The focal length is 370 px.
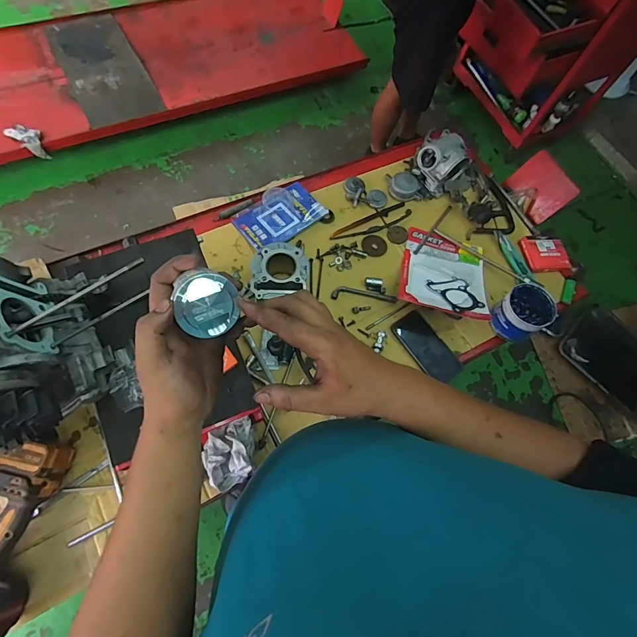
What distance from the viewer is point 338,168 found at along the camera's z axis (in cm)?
102.6

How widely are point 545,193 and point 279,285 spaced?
752 millimetres

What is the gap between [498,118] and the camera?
193.2cm

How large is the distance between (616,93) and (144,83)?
99.06 inches

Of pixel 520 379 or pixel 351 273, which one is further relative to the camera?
pixel 520 379

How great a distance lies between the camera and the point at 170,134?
1.77 m

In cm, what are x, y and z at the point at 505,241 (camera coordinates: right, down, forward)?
(46.8, -19.3, 93.6)

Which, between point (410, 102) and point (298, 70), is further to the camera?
point (298, 70)

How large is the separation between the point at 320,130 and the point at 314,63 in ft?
1.01

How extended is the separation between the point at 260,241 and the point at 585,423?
4.995 ft

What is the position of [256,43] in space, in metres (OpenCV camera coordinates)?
(-0.311, -1.383, 1.881)

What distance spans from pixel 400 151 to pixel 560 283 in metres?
0.54

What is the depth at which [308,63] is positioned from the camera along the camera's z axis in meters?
1.88

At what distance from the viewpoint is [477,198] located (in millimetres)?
987

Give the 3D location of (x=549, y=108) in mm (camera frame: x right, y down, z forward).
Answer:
(1130, -1026, 1826)

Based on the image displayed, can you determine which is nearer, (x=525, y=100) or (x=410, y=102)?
(x=410, y=102)

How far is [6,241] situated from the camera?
1.53m

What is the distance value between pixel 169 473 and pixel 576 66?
212.7 centimetres

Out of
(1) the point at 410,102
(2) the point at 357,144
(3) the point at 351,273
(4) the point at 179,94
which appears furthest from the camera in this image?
(2) the point at 357,144

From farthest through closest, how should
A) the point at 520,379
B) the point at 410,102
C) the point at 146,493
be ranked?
the point at 520,379 → the point at 410,102 → the point at 146,493

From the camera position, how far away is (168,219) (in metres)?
1.69

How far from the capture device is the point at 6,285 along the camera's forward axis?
469mm

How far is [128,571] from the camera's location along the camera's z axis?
28.8 centimetres
